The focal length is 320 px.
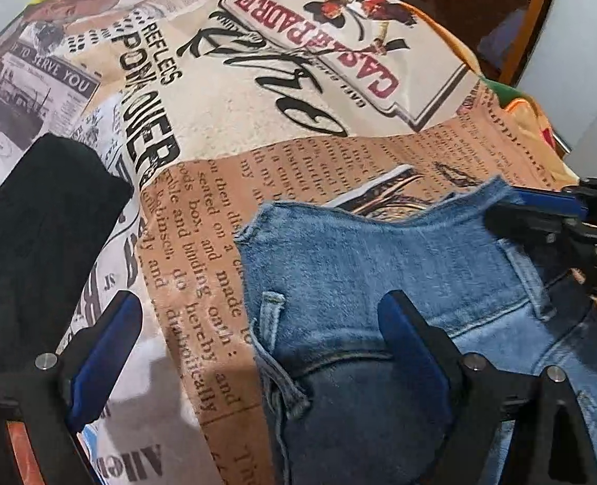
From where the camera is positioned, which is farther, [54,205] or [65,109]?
[65,109]

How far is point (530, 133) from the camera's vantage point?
0.312m

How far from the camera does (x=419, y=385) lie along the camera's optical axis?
3.26 inches

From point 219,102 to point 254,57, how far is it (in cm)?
9.2

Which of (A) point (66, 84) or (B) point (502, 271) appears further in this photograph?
(A) point (66, 84)

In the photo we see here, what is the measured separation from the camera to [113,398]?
13.4 centimetres

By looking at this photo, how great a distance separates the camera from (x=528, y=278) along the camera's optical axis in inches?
5.21

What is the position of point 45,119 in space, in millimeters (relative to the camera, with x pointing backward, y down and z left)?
(-310, -159, 335)

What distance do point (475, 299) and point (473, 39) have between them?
209.3 centimetres

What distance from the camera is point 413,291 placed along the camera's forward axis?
125 millimetres

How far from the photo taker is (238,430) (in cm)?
13.5

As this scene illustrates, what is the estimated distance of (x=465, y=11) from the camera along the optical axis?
57.28 inches

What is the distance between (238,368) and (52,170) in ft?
0.857

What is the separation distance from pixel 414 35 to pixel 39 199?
1.531ft

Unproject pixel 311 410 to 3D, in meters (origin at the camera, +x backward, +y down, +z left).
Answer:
(-0.099, 0.057, -0.006)

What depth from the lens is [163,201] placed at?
0.184 metres

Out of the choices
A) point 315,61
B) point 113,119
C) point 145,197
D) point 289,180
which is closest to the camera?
point 145,197

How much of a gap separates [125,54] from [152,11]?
0.301 ft

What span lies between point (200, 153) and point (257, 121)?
0.173ft

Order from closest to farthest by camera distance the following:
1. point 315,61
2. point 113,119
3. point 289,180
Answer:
1. point 289,180
2. point 113,119
3. point 315,61

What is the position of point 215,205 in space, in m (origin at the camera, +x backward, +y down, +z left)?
(-0.191, -0.023, 0.050)

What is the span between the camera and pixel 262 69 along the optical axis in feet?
0.863

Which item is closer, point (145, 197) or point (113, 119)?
point (145, 197)
